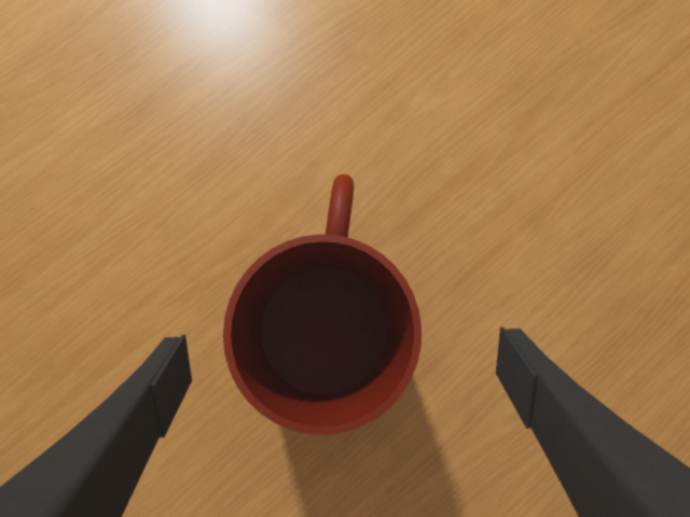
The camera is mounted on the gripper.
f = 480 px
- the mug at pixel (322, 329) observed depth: 0.27 m
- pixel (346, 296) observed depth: 0.27 m
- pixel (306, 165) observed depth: 0.29 m
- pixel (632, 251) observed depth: 0.29 m
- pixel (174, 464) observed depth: 0.26 m
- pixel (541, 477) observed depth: 0.27 m
